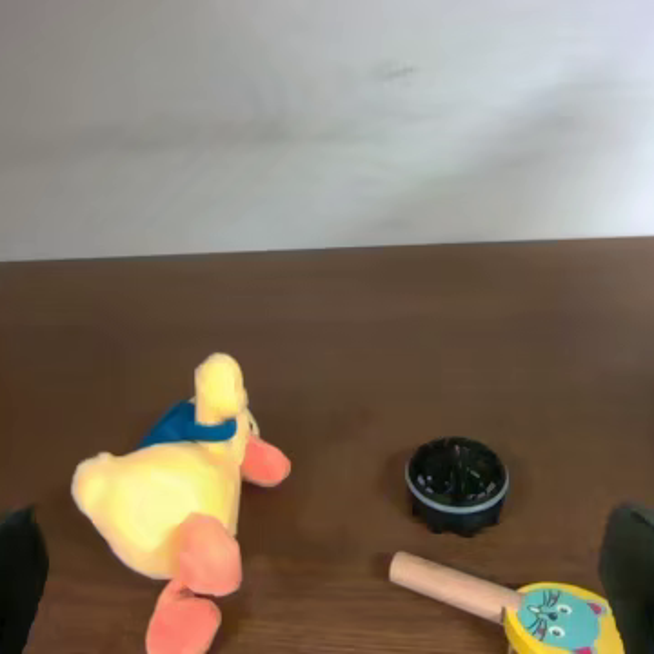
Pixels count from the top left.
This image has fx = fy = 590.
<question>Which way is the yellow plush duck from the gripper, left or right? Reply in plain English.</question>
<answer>For the yellow plush duck, it's left.</answer>
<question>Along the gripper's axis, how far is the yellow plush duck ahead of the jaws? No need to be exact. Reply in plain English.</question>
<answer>Roughly 14 cm ahead of the tips.</answer>
